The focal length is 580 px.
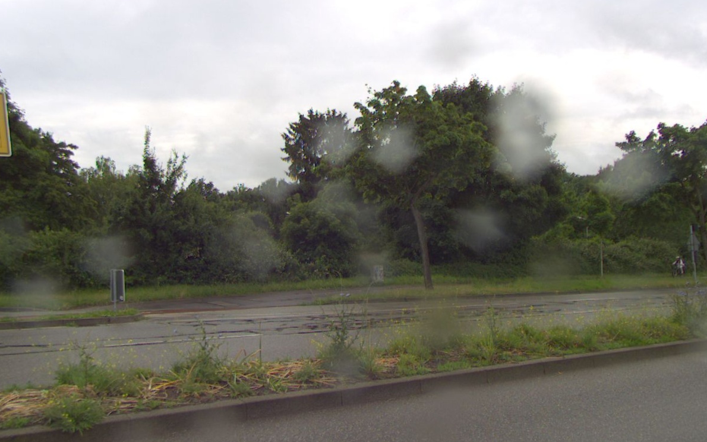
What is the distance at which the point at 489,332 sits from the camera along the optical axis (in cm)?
754

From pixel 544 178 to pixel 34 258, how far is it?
31.0 meters

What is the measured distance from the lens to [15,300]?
1979 cm

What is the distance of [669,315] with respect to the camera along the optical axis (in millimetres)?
10038

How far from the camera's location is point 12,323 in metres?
11.5

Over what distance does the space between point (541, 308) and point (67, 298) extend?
59.8 feet

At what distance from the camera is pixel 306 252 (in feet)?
106

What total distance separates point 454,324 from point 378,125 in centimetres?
1695

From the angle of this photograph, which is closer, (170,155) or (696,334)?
(696,334)

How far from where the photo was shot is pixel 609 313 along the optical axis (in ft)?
30.0

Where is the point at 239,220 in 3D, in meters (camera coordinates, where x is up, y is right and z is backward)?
(0.05, -5.39, -27.18)

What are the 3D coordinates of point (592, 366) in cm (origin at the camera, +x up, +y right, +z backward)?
(-180, 303, -784)

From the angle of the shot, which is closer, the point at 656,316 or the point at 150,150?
the point at 656,316

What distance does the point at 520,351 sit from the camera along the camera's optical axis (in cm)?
749

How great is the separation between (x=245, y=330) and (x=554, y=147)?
34538mm

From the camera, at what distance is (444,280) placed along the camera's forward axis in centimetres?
2783

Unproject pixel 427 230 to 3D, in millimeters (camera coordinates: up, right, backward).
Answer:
(-560, 4318, -35626)

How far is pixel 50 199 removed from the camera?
36.4m

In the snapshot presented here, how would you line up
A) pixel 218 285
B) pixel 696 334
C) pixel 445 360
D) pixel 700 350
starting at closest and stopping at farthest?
pixel 445 360 → pixel 700 350 → pixel 696 334 → pixel 218 285

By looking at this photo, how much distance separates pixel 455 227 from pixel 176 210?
16365mm

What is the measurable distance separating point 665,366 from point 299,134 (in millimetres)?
54673

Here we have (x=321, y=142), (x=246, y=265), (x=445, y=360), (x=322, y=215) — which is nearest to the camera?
(x=445, y=360)

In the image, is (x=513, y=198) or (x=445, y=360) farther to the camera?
(x=513, y=198)
